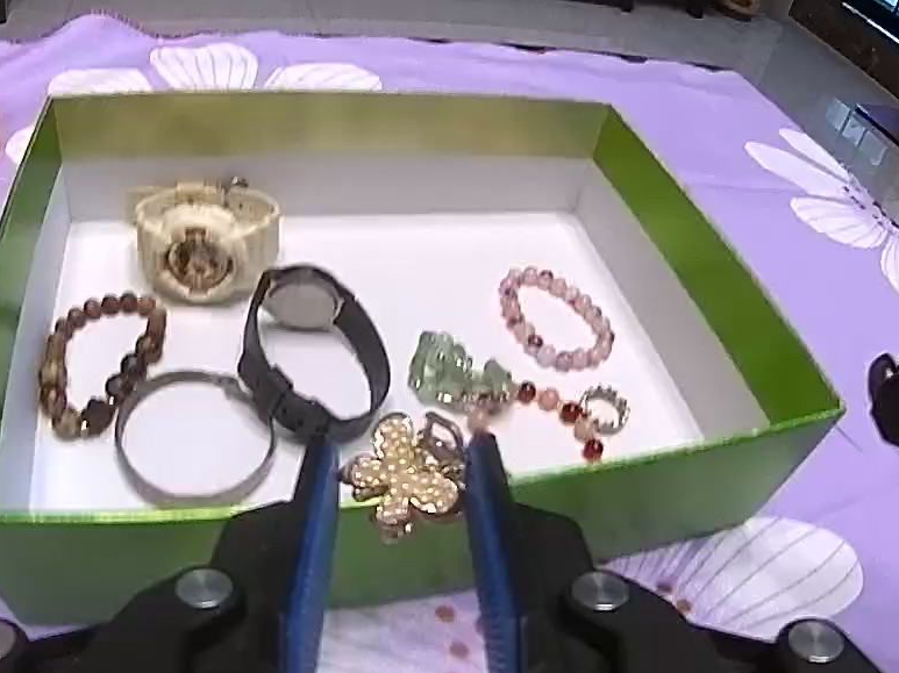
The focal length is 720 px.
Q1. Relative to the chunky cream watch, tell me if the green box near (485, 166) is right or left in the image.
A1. right

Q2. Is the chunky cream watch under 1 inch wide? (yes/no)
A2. no

